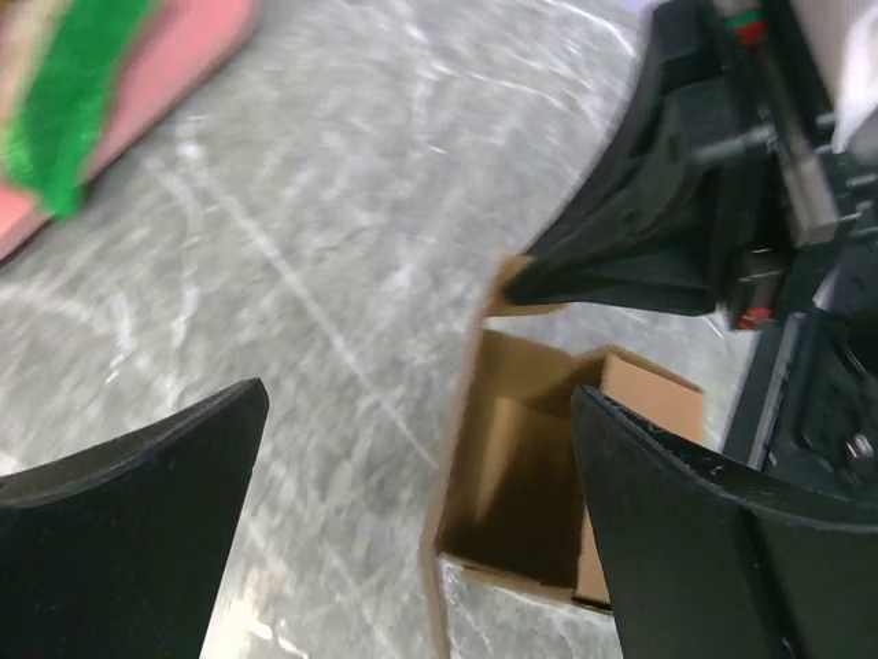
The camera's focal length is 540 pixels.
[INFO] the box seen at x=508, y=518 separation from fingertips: 19.3cm.
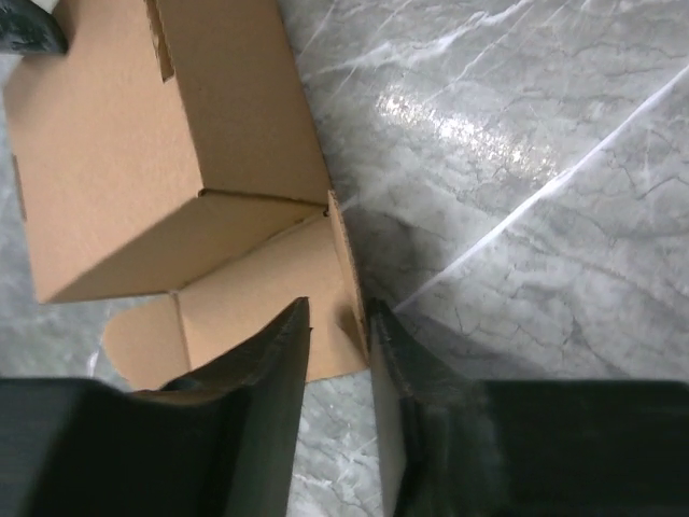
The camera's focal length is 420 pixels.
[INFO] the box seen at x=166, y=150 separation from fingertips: 7.4cm.
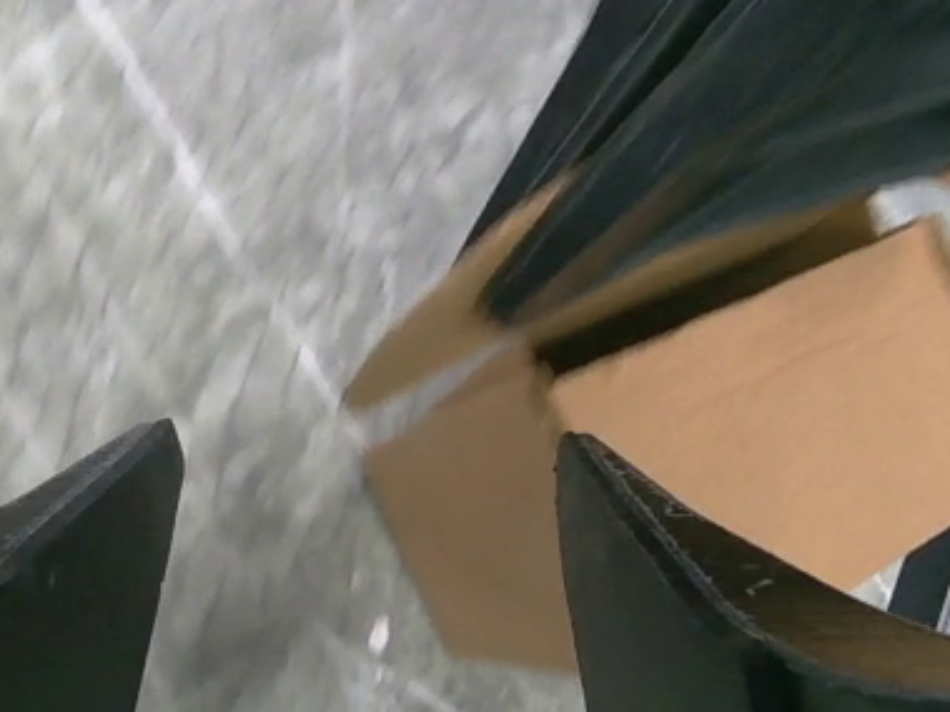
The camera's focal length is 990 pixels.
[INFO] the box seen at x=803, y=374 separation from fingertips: 9.3cm.
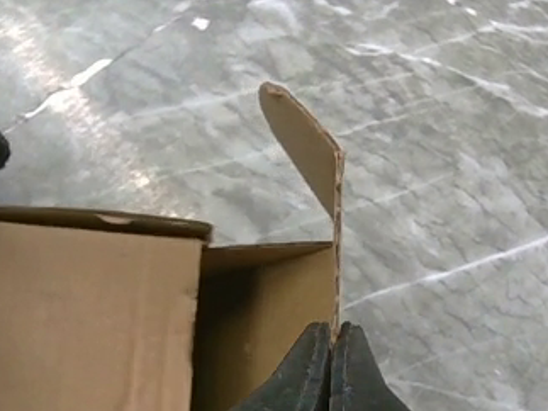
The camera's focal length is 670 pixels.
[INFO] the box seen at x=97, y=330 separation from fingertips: 6.0cm.
